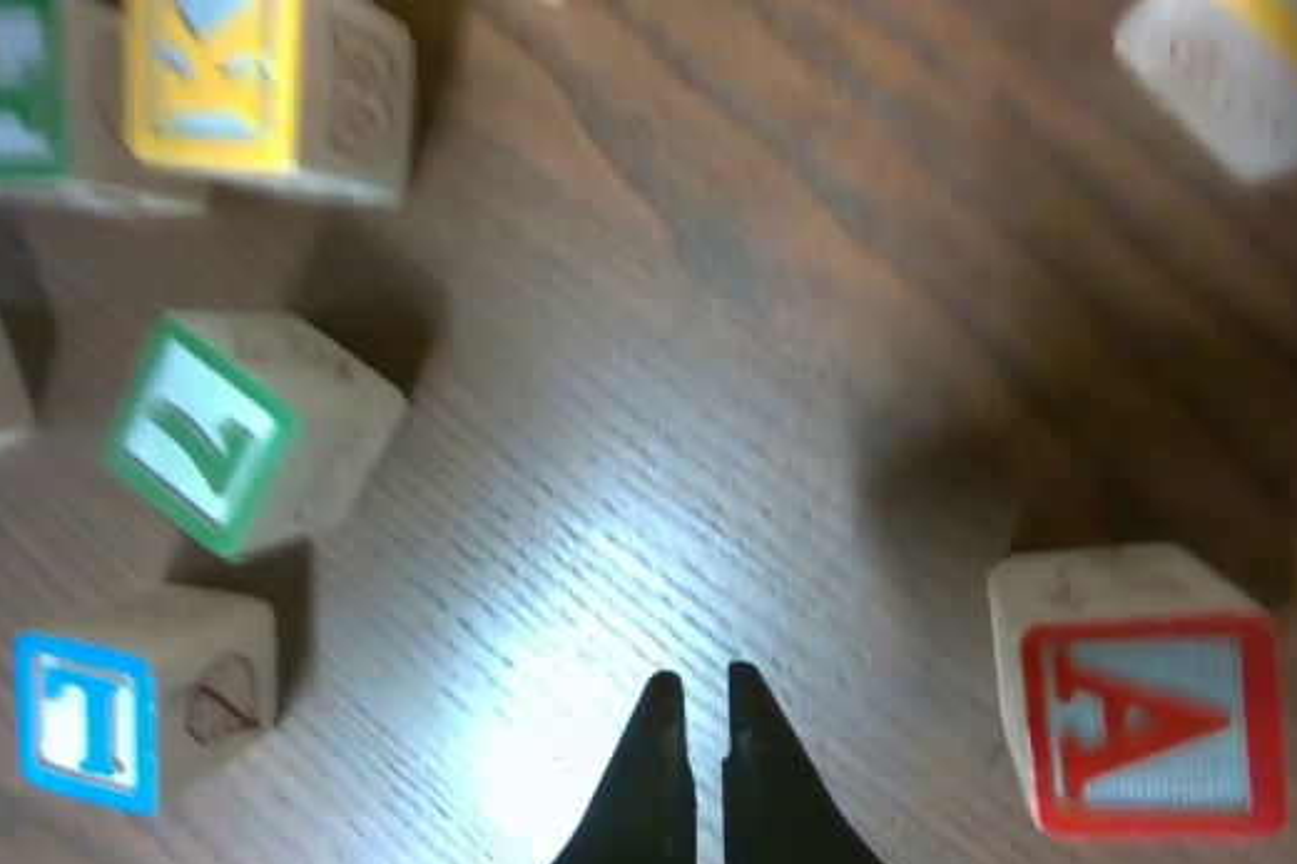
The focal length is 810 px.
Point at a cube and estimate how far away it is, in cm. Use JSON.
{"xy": [148, 680], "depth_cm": 13.8}
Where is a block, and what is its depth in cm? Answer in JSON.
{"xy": [1136, 646], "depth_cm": 9.9}
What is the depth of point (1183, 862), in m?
0.129
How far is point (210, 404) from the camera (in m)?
0.126
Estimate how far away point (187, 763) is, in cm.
14.5
